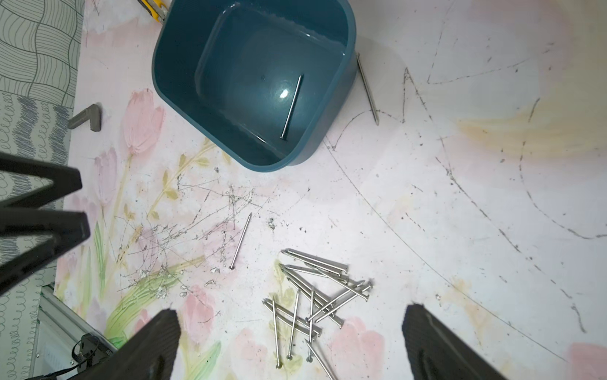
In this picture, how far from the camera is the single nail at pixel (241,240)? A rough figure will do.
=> 32 cm
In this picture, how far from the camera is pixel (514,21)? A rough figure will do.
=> 21 cm
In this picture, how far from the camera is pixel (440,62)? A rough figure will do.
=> 23 cm
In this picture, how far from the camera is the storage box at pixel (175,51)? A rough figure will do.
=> 31 cm
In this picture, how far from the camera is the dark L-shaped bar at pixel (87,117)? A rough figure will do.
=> 47 cm
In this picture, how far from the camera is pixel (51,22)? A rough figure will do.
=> 48 cm
